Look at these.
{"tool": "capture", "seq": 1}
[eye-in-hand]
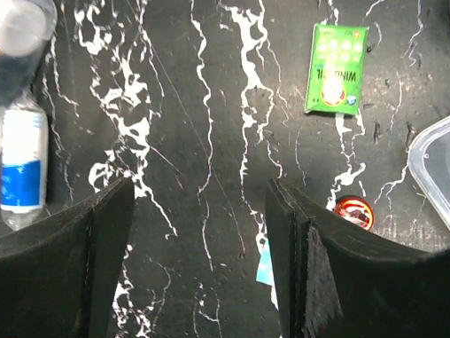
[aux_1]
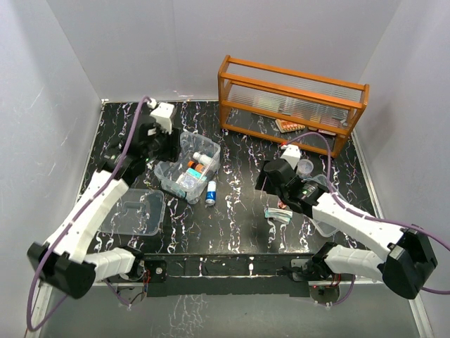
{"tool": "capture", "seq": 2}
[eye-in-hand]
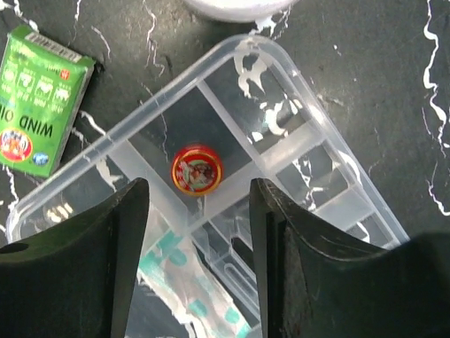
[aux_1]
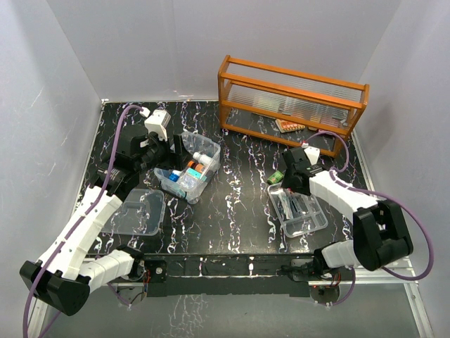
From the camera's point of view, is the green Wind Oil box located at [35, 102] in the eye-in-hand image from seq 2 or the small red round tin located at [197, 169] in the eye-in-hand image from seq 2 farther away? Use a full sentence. From the camera's viewpoint, the farther of the small red round tin located at [197, 169] in the eye-in-hand image from seq 2 and the green Wind Oil box located at [35, 102] in the eye-in-hand image from seq 2 is the small red round tin.
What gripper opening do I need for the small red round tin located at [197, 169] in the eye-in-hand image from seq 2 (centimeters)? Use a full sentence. Measured across, the small red round tin located at [197, 169] in the eye-in-hand image from seq 2 comes to 2.6 cm.
